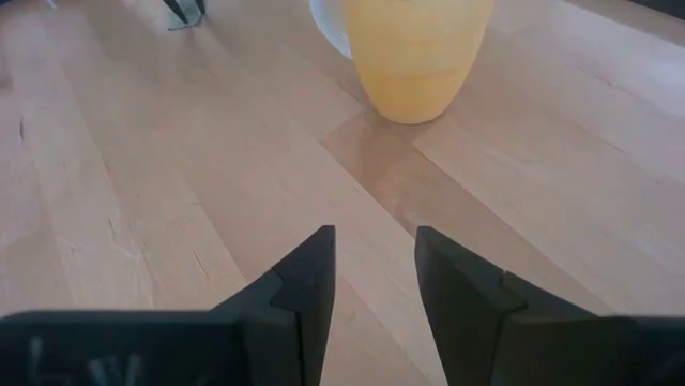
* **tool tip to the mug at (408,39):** 12.5 centimetres.
